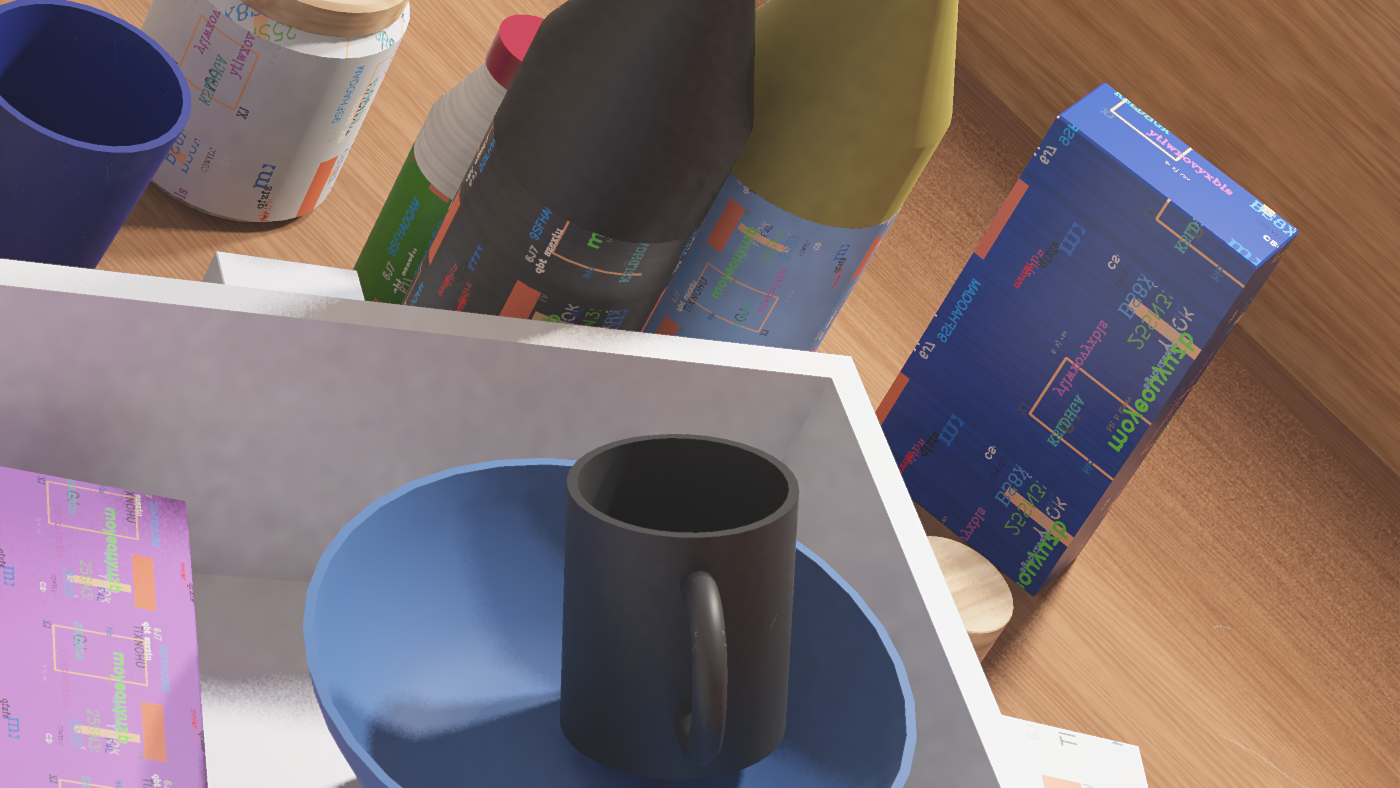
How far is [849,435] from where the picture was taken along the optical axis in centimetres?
126.0

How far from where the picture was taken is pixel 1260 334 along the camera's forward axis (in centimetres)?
161.7

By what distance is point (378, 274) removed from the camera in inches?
53.09

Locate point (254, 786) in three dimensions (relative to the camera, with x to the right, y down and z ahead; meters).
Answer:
(-0.139, 0.122, 1.201)

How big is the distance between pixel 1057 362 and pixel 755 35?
0.193 metres

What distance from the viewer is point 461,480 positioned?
117.4 cm

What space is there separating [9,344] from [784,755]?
0.264m

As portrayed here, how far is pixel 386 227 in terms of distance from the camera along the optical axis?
1.342 meters

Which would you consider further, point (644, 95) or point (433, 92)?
point (433, 92)

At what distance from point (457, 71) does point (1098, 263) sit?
297 millimetres

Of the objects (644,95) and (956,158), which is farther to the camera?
(956,158)

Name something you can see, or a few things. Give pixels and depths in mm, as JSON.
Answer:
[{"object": "box", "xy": [1075, 335], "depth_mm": 1379}]

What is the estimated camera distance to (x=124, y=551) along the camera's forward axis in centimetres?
114.6

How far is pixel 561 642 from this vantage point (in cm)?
118.9

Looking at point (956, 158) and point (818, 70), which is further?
point (956, 158)

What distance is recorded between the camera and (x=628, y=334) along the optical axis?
4.087 feet

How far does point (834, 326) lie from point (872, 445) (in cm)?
25.1

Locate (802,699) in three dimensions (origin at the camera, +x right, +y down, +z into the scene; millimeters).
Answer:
(31, 93, 1174)
